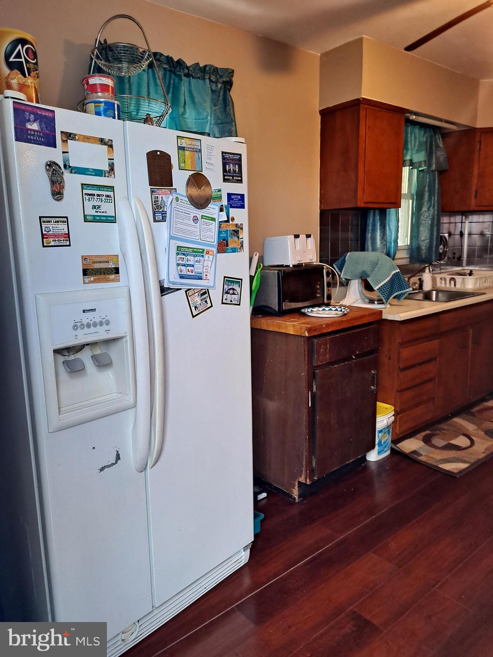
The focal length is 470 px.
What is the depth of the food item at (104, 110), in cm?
138.0
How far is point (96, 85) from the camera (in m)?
1.331
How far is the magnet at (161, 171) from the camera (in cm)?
142.0
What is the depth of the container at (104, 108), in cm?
138.0
